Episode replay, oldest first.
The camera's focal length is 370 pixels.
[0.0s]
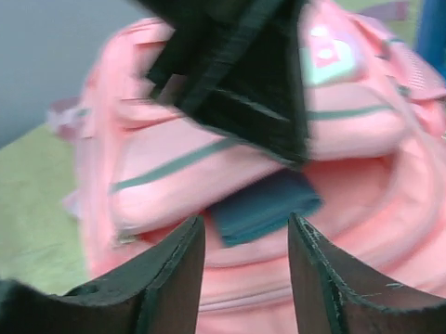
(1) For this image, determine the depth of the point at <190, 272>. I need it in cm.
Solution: The depth is 11.2 cm.
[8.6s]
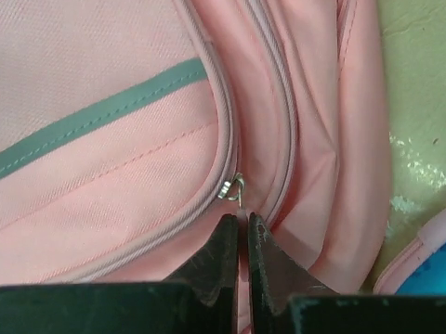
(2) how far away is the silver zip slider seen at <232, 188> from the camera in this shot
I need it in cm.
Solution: It's about 14.7 cm away.
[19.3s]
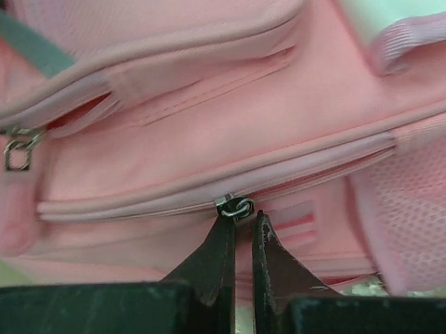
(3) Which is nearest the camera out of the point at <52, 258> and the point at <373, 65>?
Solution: That's the point at <373, 65>.
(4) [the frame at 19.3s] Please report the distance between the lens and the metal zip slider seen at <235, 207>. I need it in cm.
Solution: 13.2 cm, roughly.
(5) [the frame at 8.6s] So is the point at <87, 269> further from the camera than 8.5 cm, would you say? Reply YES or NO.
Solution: YES
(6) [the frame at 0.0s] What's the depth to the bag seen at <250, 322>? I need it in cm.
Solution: That's 23.1 cm.
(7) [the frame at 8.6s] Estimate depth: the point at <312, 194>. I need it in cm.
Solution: I'd estimate 15.0 cm.
